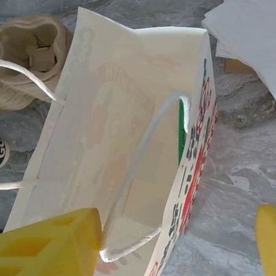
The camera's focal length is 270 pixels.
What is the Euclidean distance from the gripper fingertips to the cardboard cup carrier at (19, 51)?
Estimated at 41 centimeters.
